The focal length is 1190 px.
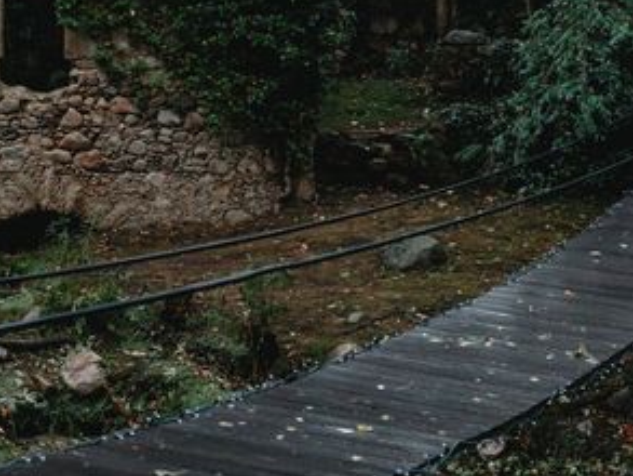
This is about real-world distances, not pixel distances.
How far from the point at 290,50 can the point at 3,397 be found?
383 centimetres

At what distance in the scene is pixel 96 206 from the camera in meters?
8.83

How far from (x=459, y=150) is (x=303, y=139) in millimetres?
1362

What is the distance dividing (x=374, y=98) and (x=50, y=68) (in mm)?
2887

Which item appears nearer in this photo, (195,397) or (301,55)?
(195,397)

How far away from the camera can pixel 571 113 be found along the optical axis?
8.49 meters

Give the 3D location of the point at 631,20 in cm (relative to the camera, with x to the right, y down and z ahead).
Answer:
(223, -153, 838)

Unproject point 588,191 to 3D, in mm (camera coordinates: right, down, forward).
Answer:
(2095, -362, 9233)

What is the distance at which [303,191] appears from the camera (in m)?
9.29

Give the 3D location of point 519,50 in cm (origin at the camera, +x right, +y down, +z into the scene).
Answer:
(156, -144, 914)

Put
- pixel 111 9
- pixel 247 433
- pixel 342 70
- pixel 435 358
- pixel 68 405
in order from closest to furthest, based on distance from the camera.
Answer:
pixel 247 433
pixel 435 358
pixel 68 405
pixel 111 9
pixel 342 70

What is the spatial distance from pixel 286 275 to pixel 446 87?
331cm

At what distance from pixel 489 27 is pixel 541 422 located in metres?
6.01

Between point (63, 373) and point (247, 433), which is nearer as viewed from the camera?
point (247, 433)

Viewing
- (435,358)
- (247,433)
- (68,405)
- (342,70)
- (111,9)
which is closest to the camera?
(247,433)

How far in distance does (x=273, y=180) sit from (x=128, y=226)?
115 cm

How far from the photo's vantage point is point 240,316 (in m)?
6.91

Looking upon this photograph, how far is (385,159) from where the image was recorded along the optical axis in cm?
962

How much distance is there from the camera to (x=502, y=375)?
4.81m

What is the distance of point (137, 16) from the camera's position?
28.7 ft

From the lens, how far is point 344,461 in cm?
397

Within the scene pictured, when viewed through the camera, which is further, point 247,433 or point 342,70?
point 342,70

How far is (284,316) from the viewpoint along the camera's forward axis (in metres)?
7.08
